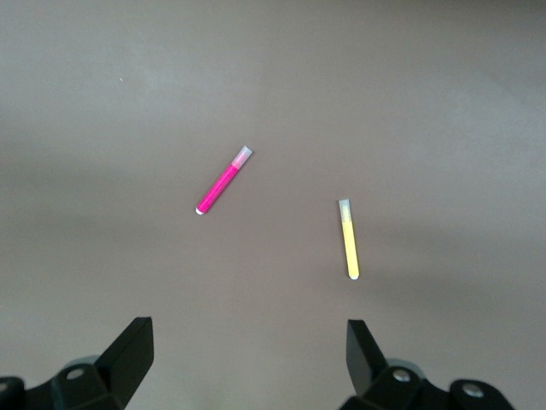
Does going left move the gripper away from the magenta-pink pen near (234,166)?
No.
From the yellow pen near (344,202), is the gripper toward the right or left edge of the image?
Left.
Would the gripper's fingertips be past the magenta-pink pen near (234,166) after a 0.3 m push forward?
No.
